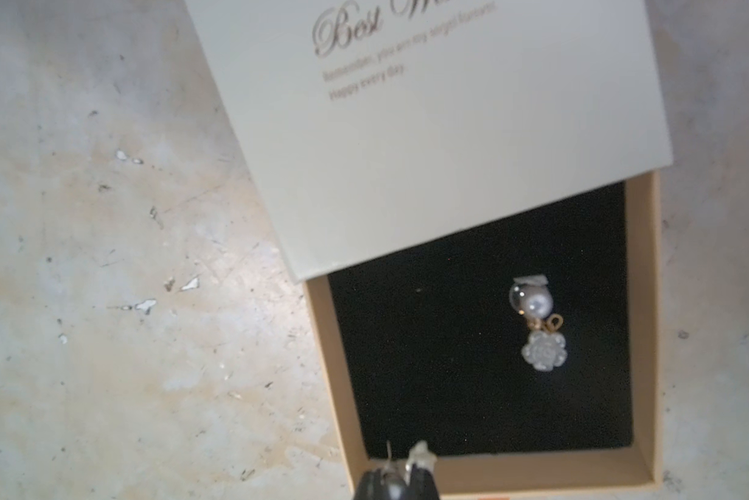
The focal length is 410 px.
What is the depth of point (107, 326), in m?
0.167
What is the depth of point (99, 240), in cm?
15.7
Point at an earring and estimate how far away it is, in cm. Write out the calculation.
Position in the image: (545, 352)
Edges: (528, 276), (550, 370)
Span in the image = √((550 - 528)² + (370 - 276)²) = 97 px
True span ≈ 2.9 cm
Depth = focal length · true span / span in the image = 410 · 2.9 / 97 = 12.3 cm
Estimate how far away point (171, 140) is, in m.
0.143
